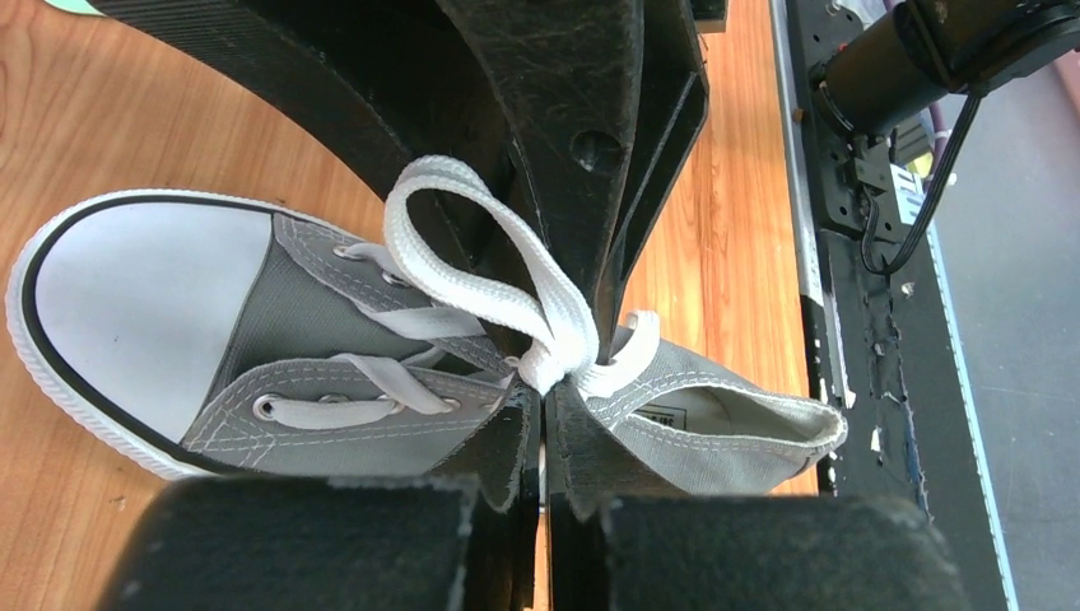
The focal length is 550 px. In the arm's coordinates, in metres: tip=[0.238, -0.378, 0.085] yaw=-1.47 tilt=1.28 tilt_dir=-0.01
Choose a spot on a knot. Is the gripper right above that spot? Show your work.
Knot: at (557, 367)
Going straight down, the gripper lands at: (544, 375)
Gap right in the image ≈ -0.006 m (measured parallel to the ground, though from here the point appears right of the landing spot)
Gap up in the image ≈ -0.004 m
Image right, in the arm's axes = (cos(yaw), sin(yaw)) = (cos(-1.47), sin(-1.47)) = (0.101, -0.995)
Image up, in the arm's axes = (-sin(yaw), cos(yaw)) = (0.995, 0.101)
Move = gap right * image right + gap up * image up = -0.006 * (0.101, -0.995) + (-0.004) * (0.995, 0.101) = (-0.005, 0.006) m
New position = tip + move = (0.238, -0.378) + (-0.005, 0.006) = (0.233, -0.372) m
Length of the move = sqrt((-0.005)^2 + 0.006^2) = 0.008 m
Lined up (within 0.02 m)? 0.008 < 0.02, so yes
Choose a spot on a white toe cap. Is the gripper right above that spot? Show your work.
White toe cap: at (127, 306)
Going straight down, the gripper lands at: (544, 375)
Gap right in the image ≈ -0.107 m
Gap up in the image ≈ 0.015 m
Image right, in the arm's axes = (cos(yaw), sin(yaw)) = (cos(-1.47), sin(-1.47)) = (0.101, -0.995)
Image up, in the arm's axes = (-sin(yaw), cos(yaw)) = (0.995, 0.101)
Move = gap right * image right + gap up * image up = -0.107 * (0.101, -0.995) + 0.015 * (0.995, 0.101) = (0.004, 0.108) m
New position = tip + move = (0.238, -0.378) + (0.004, 0.108) = (0.242, -0.270) m
Length of the move = sqrt(0.004^2 + 0.108^2) = 0.108 m
Lined up (within 0.02 m)? 0.108 >= 0.02, so no
